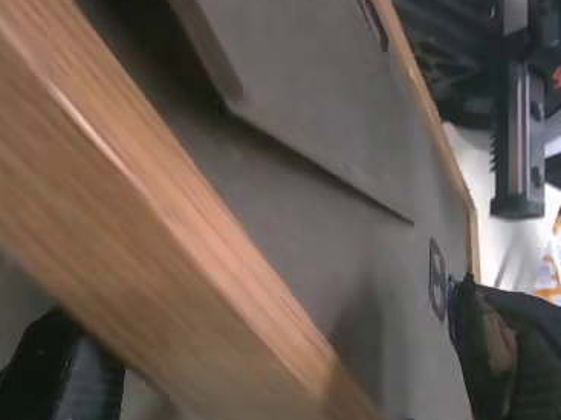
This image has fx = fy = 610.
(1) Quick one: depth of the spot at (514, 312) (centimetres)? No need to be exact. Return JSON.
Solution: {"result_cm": 8}
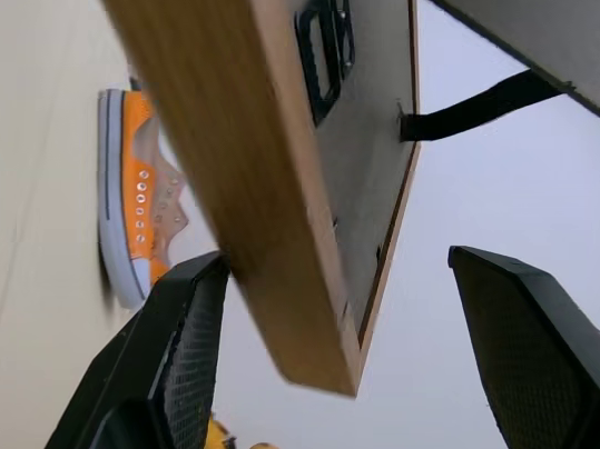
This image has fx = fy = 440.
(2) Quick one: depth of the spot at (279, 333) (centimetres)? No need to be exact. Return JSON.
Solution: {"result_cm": 11}
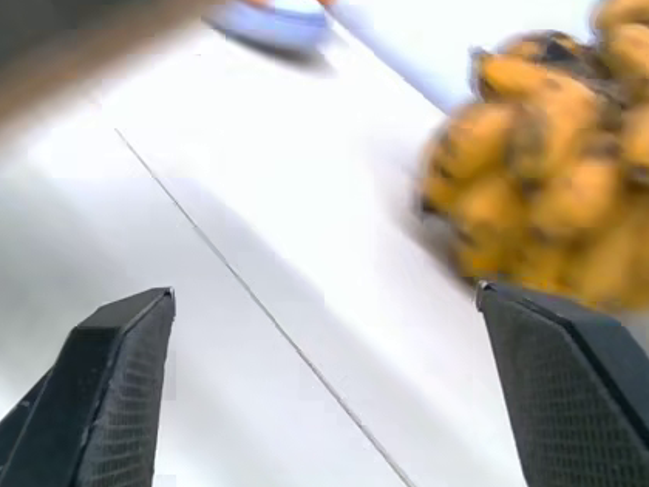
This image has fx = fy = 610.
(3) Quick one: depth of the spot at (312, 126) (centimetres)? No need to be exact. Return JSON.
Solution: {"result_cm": 48}
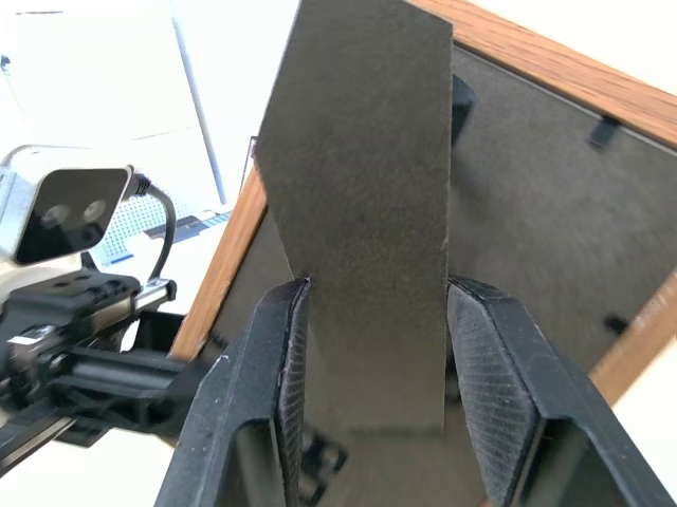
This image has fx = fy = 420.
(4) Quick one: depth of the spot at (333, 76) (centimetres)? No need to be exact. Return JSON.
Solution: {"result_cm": 9}
